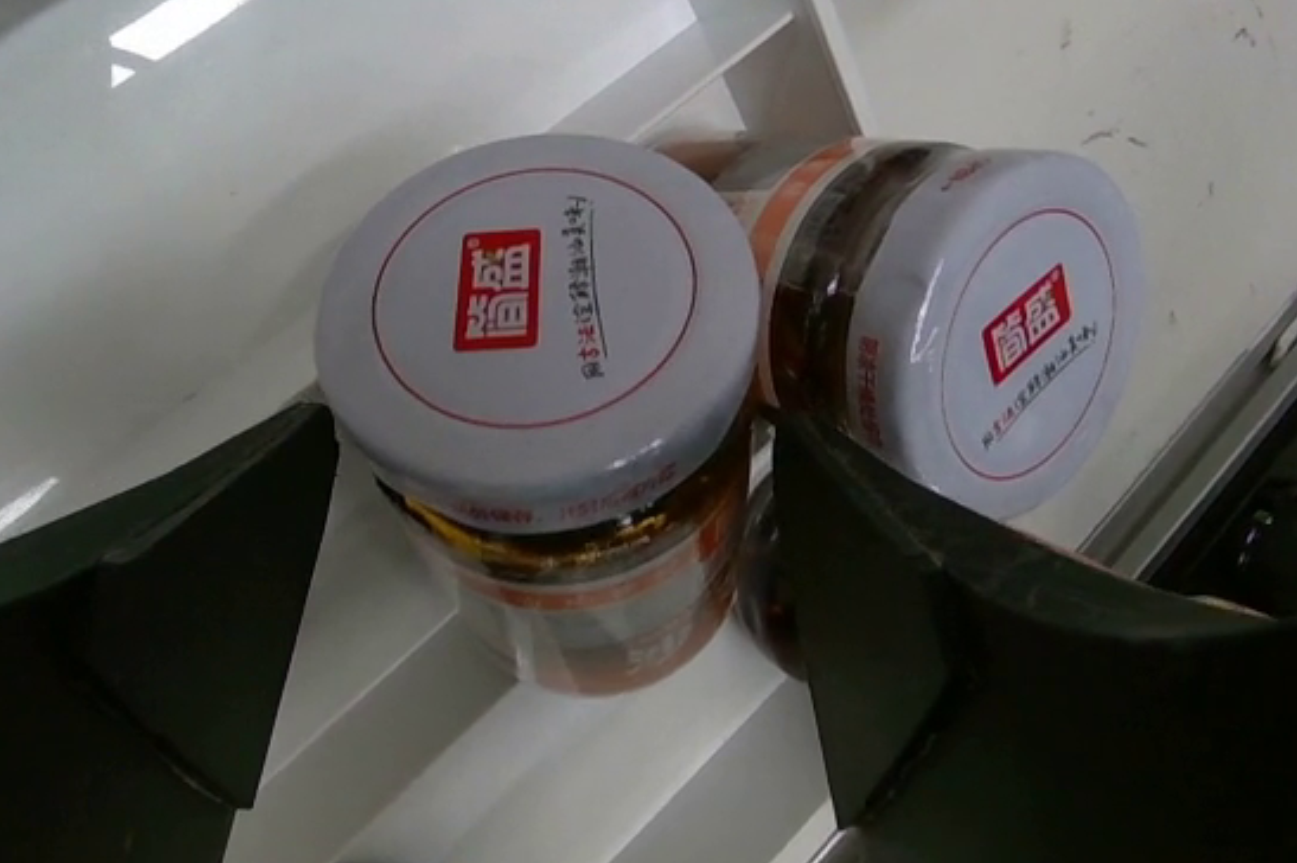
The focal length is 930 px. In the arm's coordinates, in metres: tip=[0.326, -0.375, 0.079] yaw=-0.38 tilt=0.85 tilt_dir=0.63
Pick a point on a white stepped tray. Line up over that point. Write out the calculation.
White stepped tray: pixel (776, 34)
Spot straight below the gripper: (548, 429)
Error right in the picture: about 0.074 m
Error up in the picture: about 0.067 m
Picture right, in the arm's axes = (cos(yaw), sin(yaw)) = (cos(-0.38), sin(-0.38)) = (0.929, -0.371)
Picture up, in the arm's axes = (-sin(yaw), cos(yaw)) = (0.371, 0.929)
Move = error right * picture right + error up * picture up = 0.074 * (0.929, -0.371) + 0.067 * (0.371, 0.929) = (0.094, 0.035) m
Target = tip + move = (0.326, -0.375) + (0.094, 0.035) = (0.420, -0.340) m
Length of the move = sqrt(0.094^2 + 0.035^2) = 0.100 m
Already lined up (within 0.02 m)? 0.100 >= 0.02, so no
